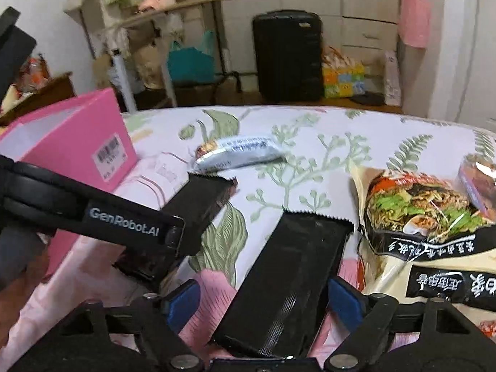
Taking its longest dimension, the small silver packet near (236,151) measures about 8.9 centimetres.
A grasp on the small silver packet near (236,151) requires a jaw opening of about 3.4 centimetres.
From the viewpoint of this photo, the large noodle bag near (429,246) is 13.8 centimetres away.
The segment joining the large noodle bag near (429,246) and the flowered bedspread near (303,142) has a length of 20.5 centimetres.
